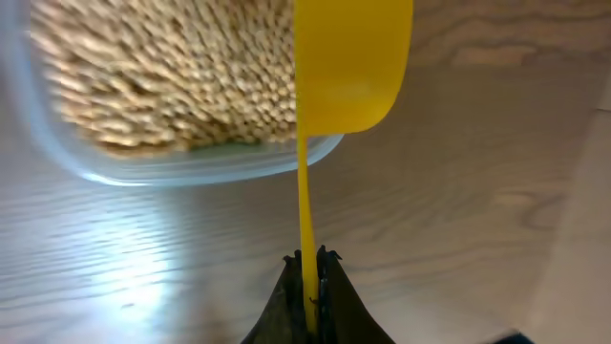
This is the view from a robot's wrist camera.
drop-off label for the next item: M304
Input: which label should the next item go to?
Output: the next item should go to M304.
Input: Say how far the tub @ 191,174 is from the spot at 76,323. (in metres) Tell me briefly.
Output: Approximately 0.18 meters.
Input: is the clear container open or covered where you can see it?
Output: looks open on top
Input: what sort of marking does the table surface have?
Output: brown wood grain
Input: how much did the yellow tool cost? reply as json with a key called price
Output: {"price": "can't tell from the photo"}
